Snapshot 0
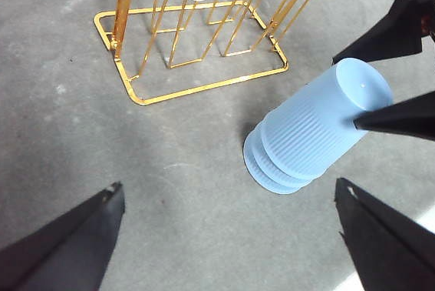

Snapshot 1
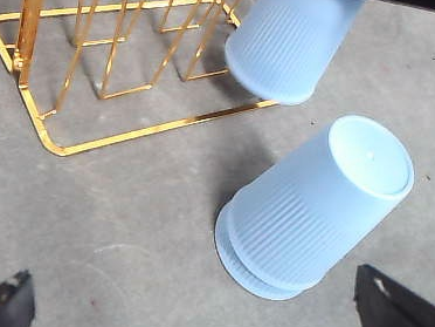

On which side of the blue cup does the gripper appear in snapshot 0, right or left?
Left.
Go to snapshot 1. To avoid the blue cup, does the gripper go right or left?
Left.
